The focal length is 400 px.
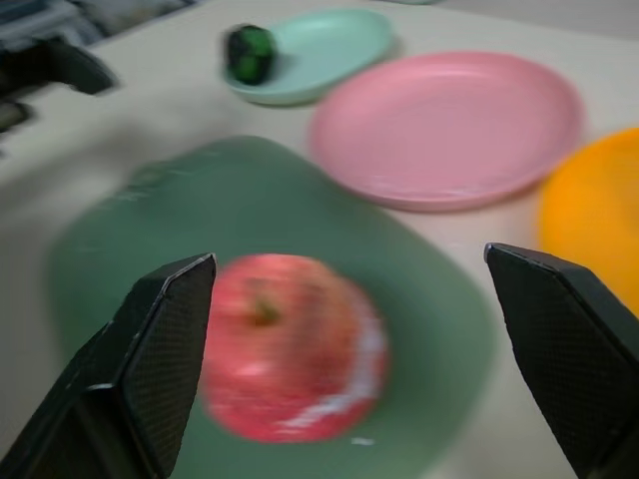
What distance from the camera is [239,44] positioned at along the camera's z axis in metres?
0.407

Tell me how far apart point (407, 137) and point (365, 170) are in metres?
0.049

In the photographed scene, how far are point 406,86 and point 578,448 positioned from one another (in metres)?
0.343

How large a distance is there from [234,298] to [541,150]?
0.726 feet

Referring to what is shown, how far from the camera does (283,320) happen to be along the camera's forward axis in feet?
0.489

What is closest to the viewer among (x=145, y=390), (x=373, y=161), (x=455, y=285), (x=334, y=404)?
(x=145, y=390)

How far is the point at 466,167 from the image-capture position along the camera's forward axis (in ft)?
0.895

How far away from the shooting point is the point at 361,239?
0.253m

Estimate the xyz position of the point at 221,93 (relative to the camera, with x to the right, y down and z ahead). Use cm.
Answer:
(-10.6, -16.5, 44.5)

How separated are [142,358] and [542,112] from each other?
0.310 metres

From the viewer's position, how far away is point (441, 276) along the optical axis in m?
0.222

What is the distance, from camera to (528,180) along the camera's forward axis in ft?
0.783

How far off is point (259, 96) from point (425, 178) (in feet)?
0.676

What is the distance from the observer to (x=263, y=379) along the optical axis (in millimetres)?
139

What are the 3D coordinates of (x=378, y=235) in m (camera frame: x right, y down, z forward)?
(0.041, -0.002, 0.254)

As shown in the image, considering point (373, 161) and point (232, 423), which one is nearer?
point (232, 423)

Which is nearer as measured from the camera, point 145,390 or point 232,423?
point 145,390

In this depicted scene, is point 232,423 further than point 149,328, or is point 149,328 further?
point 232,423

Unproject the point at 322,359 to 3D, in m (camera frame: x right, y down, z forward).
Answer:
(0.003, 0.044, 0.143)

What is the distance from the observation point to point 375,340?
16.3 cm

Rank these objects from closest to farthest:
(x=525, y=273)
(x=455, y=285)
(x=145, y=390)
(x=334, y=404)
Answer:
(x=145, y=390) < (x=525, y=273) < (x=334, y=404) < (x=455, y=285)

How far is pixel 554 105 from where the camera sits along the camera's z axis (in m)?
0.278

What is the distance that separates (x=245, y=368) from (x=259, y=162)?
22.5cm
